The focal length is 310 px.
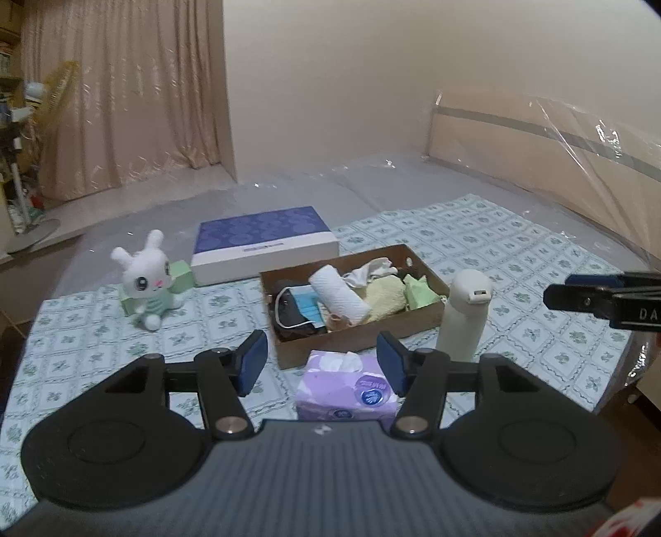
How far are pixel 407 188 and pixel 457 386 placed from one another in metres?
1.262

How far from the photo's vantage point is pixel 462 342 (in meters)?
0.399

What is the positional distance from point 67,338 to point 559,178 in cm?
186.3

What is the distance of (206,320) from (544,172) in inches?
59.48

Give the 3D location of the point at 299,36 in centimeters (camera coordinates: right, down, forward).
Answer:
(-11.0, -110.5, 121.4)

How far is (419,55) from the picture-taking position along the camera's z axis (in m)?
1.492

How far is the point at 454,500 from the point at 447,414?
421 millimetres

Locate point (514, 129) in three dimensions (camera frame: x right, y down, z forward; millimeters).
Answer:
(982, -674, 1238)

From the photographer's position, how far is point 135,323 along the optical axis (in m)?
0.582

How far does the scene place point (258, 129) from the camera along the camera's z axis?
136.5cm

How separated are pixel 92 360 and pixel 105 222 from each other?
0.900 meters

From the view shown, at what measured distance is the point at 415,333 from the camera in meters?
0.541

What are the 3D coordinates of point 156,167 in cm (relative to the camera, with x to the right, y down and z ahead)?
(-114.8, -66.1, 185.6)

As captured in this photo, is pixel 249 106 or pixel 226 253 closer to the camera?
pixel 226 253

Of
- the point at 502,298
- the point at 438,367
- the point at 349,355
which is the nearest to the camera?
the point at 438,367

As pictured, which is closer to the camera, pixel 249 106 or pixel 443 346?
pixel 443 346

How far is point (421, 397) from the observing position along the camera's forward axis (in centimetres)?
7.1

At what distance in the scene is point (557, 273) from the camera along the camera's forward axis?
671 millimetres

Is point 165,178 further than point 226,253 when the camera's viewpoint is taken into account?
Yes

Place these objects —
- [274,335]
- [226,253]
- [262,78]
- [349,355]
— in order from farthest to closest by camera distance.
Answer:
[262,78] > [226,253] > [274,335] > [349,355]

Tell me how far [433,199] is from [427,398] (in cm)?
117.6

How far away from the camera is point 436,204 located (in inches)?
42.84

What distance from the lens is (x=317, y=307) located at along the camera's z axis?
562 millimetres
